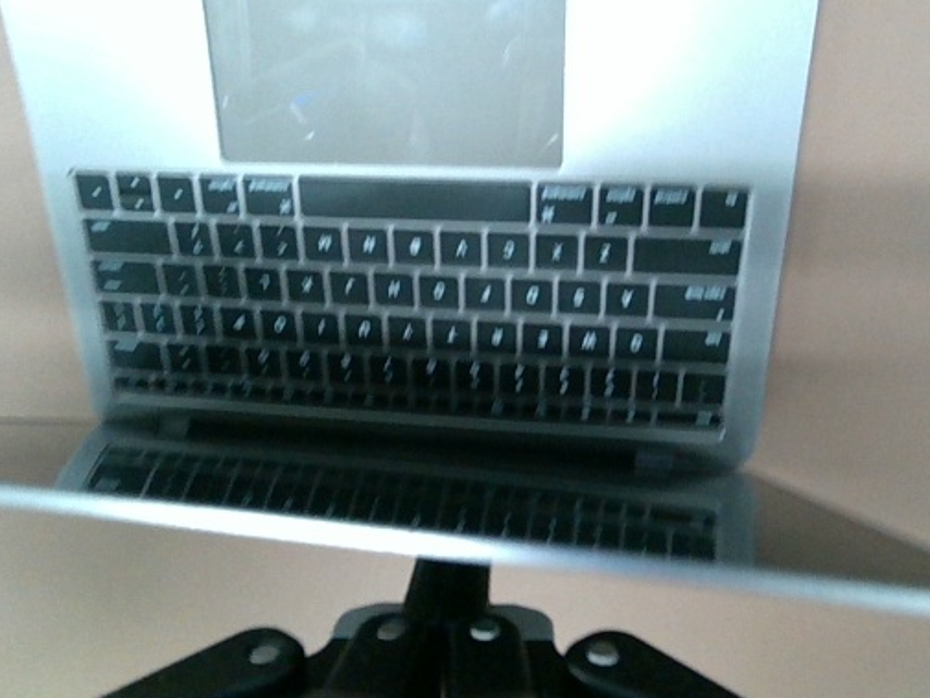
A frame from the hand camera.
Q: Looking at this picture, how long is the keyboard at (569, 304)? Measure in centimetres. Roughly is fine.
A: About 27 centimetres
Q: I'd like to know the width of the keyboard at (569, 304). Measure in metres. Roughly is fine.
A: About 0.10 metres
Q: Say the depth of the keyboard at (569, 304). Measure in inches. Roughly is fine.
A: About 11 inches
